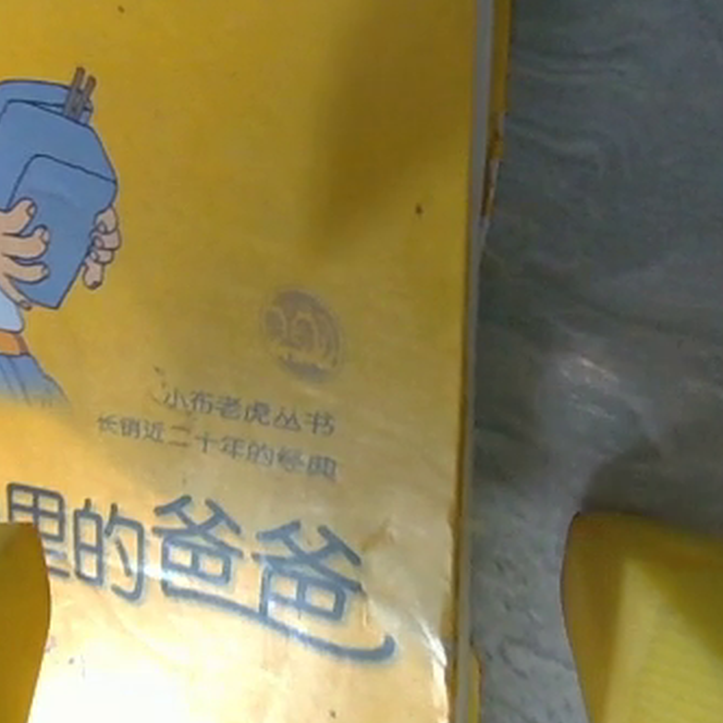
Input: For the yellow book near (72, 46), what's the left/right correction for the gripper? In cm, please. Count right as positive.
Output: -2.6
Input: what is distance of the yellow book near (72, 46) to the camera
In cm, please.
Output: 9.3
Input: wrist view, how much up or down to line the jaws with the yellow book near (72, 46)? In cm, please. Count down as positive.
Output: -5.1
